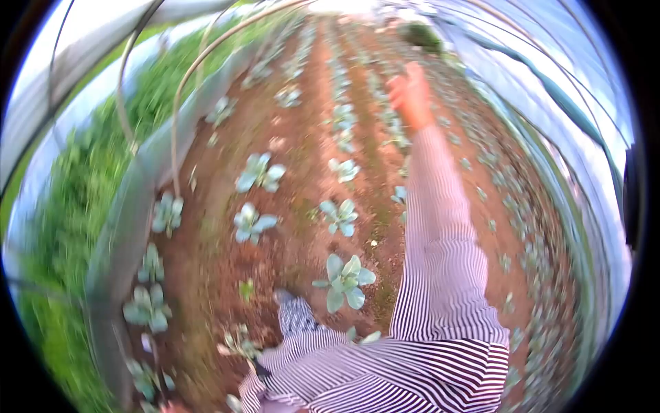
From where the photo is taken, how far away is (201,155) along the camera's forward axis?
1548 mm

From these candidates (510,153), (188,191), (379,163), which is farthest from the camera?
(510,153)

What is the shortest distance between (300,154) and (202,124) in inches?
37.63

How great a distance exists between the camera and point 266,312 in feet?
3.61

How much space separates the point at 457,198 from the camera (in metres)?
0.30

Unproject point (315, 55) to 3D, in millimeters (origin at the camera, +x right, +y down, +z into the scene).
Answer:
(-38, -2413, 3028)

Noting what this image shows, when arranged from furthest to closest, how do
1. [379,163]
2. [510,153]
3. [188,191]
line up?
[510,153] > [379,163] > [188,191]

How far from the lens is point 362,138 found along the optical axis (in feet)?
6.97

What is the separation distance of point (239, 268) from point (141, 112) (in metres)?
1.44

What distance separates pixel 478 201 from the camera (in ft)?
5.72

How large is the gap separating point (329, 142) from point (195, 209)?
4.173 feet

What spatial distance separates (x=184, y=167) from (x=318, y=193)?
1.11m

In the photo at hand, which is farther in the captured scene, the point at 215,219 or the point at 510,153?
the point at 510,153

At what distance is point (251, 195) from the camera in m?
1.51

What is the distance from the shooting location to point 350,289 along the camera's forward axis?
112.7cm

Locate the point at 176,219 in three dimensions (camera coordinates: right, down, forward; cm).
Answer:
(-90.7, 14.6, 113.0)

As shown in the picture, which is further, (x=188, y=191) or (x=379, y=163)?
(x=379, y=163)

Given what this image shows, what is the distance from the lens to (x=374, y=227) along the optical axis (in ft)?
5.27

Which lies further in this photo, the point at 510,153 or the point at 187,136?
the point at 510,153

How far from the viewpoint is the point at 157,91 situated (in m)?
1.27

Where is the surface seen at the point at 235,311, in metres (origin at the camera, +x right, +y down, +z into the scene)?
(-0.485, 0.678, 1.042)

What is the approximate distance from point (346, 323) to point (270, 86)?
8.279 ft

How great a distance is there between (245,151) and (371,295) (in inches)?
59.72
